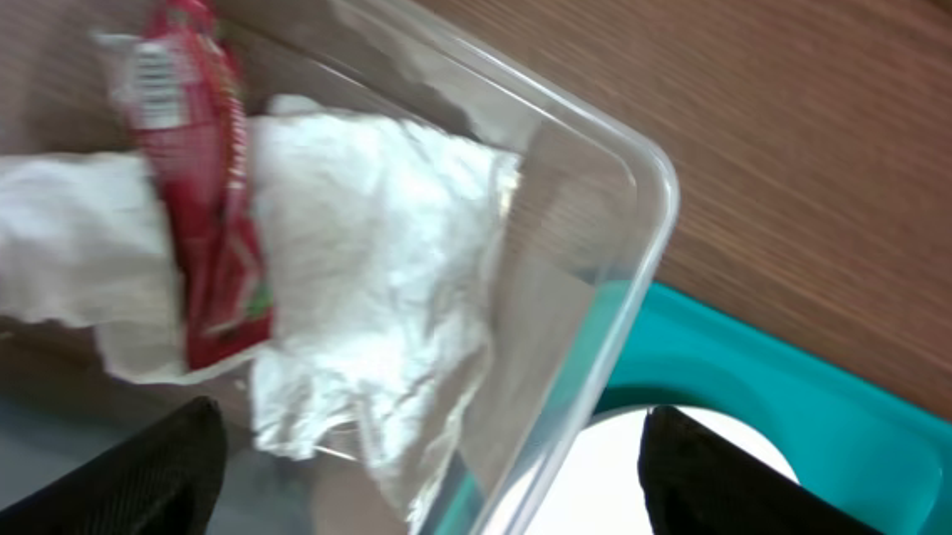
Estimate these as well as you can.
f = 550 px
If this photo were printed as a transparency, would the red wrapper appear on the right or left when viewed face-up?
left
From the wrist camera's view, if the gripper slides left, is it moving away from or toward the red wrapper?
toward
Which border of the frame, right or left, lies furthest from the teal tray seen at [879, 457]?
left
